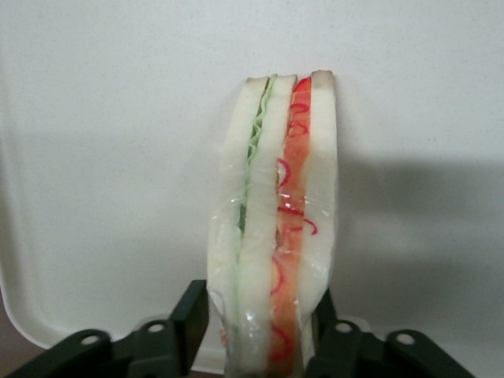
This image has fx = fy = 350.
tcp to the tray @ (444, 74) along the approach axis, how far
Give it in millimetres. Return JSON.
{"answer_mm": 23}

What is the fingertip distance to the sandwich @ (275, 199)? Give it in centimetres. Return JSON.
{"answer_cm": 5.4}

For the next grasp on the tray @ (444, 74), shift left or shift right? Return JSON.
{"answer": "right"}

